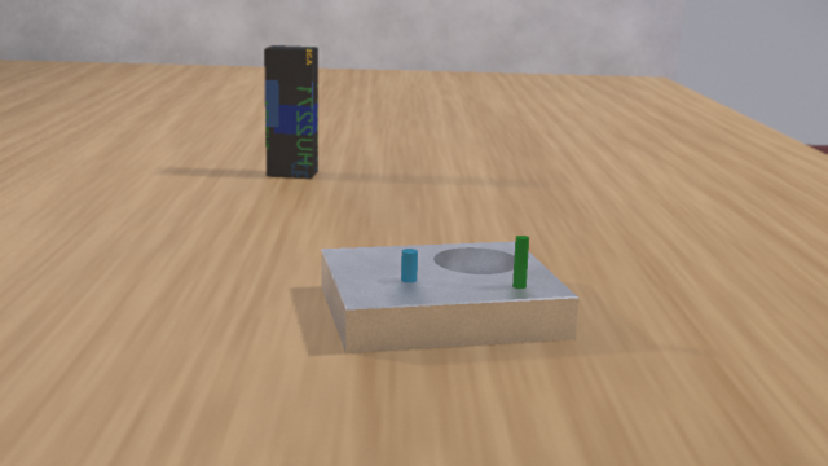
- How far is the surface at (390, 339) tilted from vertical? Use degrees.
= 0
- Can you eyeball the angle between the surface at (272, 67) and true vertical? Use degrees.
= 0
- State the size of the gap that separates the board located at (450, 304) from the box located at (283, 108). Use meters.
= 0.166
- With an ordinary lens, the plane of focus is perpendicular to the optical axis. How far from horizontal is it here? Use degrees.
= 74
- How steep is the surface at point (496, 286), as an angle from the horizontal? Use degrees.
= 0
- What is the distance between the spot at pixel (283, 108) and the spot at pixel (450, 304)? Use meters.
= 0.234
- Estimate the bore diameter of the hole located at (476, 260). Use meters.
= 0.030
